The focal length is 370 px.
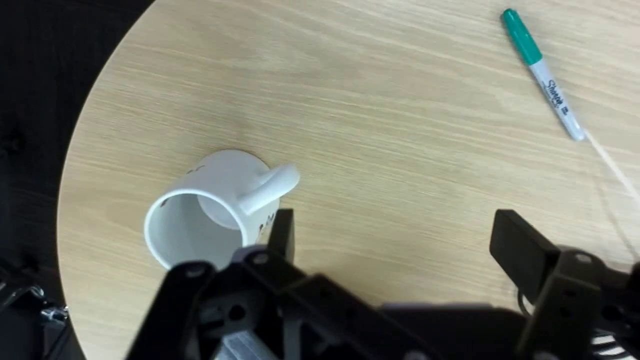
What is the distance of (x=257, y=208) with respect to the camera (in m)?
0.310

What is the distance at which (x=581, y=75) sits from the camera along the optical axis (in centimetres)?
33.0

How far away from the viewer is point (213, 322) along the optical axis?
109 millimetres

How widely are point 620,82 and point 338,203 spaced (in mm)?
282

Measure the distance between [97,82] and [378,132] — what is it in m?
0.293

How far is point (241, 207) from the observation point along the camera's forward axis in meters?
0.303

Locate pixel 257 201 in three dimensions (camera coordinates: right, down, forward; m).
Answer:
(-0.055, 0.016, 0.306)

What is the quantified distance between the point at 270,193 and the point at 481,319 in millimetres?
232

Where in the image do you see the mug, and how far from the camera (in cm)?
[228,172], 33.5 cm

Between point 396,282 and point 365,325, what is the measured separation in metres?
0.363

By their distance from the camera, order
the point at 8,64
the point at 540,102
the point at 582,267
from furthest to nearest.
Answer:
the point at 8,64
the point at 540,102
the point at 582,267

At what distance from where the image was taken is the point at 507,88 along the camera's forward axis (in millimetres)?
340

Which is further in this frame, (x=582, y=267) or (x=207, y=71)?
(x=207, y=71)

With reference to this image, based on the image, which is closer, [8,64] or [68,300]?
[68,300]

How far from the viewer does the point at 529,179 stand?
36.6 centimetres

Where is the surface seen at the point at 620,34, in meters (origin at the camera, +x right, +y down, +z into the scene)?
(0.257, -0.127, 0.318)

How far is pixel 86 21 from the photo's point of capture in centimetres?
109.9

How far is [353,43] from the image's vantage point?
1.116 ft
